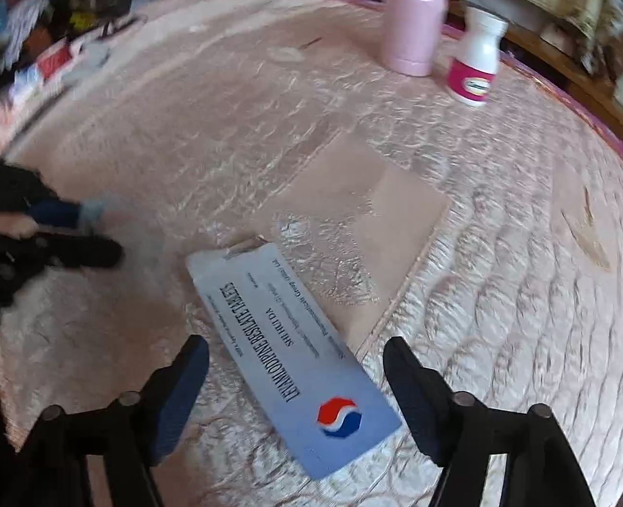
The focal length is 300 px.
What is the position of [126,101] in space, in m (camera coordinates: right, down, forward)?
(-0.221, -0.188, 0.274)

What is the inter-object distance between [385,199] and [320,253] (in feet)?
0.194

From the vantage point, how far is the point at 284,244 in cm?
16.9

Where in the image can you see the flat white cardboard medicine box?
[288,354]

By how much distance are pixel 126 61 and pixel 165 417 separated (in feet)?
1.820

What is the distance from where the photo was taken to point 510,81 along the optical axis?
0.315 meters

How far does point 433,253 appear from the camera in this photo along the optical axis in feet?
0.548

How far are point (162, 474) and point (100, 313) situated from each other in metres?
0.102

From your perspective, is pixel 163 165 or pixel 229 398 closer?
pixel 229 398

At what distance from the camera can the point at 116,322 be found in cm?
14.3

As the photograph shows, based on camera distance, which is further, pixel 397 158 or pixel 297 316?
pixel 397 158

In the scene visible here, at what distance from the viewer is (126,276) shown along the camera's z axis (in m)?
0.159

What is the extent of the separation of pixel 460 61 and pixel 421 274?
23.8 centimetres

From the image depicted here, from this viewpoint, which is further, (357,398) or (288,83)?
(288,83)

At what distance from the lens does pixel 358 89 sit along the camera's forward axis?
0.259m

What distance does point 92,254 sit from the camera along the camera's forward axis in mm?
125

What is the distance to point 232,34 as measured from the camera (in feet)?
1.188

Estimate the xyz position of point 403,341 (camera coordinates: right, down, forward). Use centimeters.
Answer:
(3.6, 3.4, 10.7)
